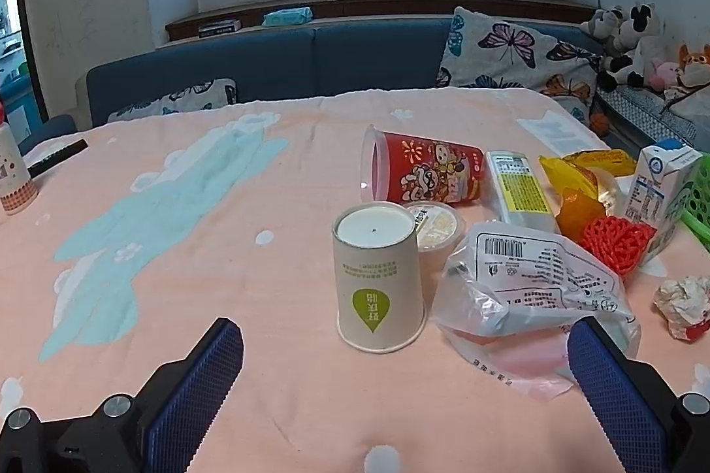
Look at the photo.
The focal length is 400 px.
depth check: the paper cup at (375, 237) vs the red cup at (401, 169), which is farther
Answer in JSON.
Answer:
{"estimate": "red cup"}
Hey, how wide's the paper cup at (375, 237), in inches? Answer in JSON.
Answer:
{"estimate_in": 2.1}
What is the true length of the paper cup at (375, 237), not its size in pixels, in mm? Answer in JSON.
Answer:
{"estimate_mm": 103}
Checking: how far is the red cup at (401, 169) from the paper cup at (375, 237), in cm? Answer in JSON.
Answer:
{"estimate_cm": 12.9}
